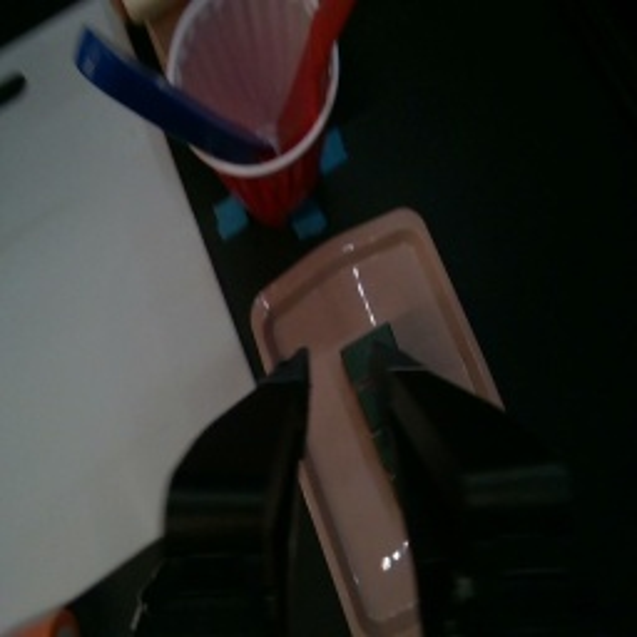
Give the 3D distance separating point (543,38) and the pink tray at (374,297). (Unit: cm) A rough figure will do. Not visible? Then just say "None".
25 cm.

distance camera point (598,130)
(Unit: cm) A rough figure will do.
34 cm.

Tell me the distance from the viewpoint to point (491,362). (Unit: cm) A rough figure will do.
31 cm.

